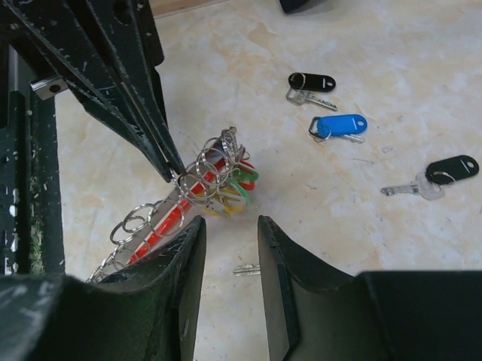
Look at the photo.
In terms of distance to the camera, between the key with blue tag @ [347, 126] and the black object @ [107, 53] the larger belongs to the key with blue tag.
